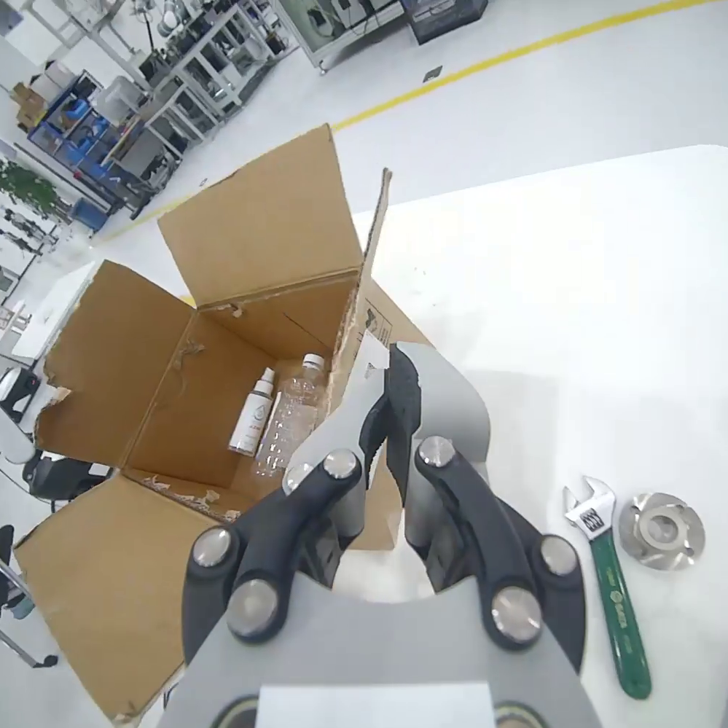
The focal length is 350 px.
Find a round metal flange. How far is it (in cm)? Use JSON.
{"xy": [662, 529], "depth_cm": 24.2}
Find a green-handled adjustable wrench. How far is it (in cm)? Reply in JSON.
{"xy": [607, 581], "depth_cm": 25.3}
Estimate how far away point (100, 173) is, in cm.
497.9
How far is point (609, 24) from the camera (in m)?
1.441
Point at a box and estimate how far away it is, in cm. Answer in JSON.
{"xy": [157, 349], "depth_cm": 44.2}
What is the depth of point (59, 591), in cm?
24.9
